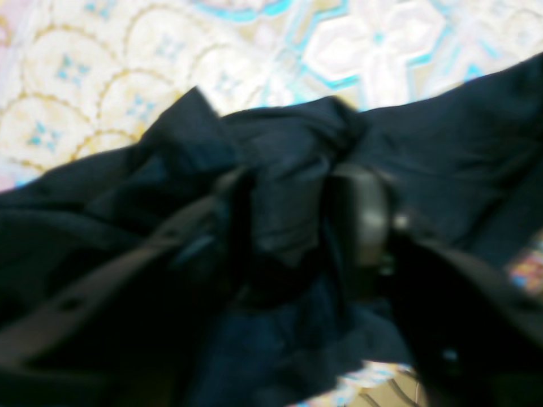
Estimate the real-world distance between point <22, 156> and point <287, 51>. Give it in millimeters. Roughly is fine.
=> I get 123mm.
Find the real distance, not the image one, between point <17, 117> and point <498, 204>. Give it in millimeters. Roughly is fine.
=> Approximately 233mm.
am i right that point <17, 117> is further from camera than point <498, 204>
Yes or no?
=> No.
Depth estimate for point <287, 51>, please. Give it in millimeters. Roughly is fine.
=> That's 149mm.
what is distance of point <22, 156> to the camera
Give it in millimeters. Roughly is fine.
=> 138mm, roughly.
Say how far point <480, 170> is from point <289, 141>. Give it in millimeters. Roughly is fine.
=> The distance is about 109mm.
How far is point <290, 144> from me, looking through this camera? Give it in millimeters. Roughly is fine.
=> Around 139mm.
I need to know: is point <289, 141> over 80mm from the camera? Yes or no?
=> Yes.
